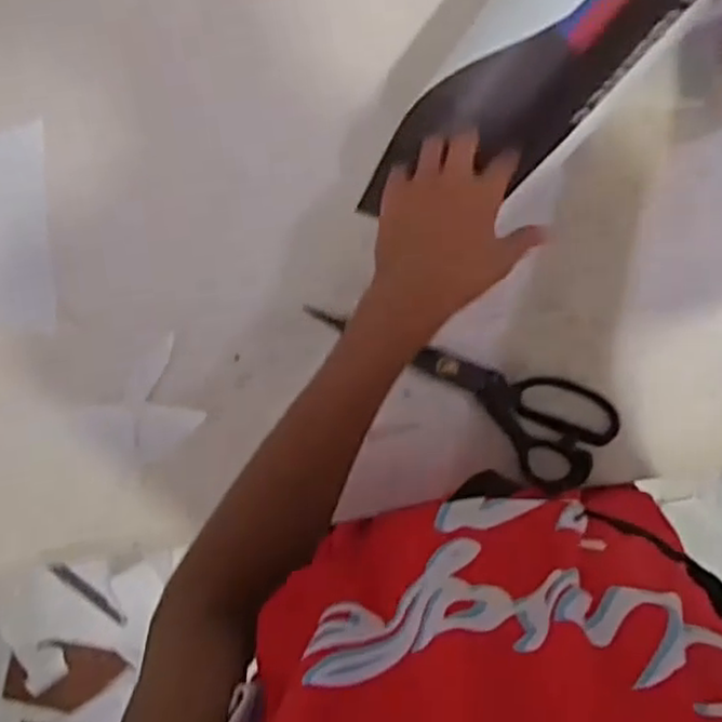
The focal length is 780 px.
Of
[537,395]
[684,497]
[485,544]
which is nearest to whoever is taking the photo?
[485,544]

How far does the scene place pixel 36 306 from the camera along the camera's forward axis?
0.626 meters

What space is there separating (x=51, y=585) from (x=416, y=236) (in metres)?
1.186

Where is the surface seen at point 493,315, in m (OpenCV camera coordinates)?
(0.099, -0.034, 0.586)

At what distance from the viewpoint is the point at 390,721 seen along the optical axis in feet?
0.945

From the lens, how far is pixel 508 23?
54.3 cm

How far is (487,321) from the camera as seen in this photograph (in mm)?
585

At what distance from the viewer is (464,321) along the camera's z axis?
58.1 centimetres

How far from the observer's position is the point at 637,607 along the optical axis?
1.117 feet

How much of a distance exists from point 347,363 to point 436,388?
12.2 cm

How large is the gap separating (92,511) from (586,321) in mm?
417

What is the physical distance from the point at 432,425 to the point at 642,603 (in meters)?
0.273

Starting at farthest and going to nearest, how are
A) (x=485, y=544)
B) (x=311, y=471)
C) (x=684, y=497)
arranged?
(x=684, y=497) > (x=311, y=471) > (x=485, y=544)

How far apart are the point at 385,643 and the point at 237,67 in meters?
0.453

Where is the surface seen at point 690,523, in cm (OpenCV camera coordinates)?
(57.8, 28.6, 136.7)

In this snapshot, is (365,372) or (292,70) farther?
(292,70)

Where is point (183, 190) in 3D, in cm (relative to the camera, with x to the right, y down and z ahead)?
(-13.9, -13.2, 60.9)

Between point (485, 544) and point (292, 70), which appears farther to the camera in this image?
point (292, 70)

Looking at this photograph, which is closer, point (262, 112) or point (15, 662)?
point (262, 112)

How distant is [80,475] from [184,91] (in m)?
0.316

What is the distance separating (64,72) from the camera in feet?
2.007

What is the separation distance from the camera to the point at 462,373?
23.38 inches

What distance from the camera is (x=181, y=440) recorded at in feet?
2.018
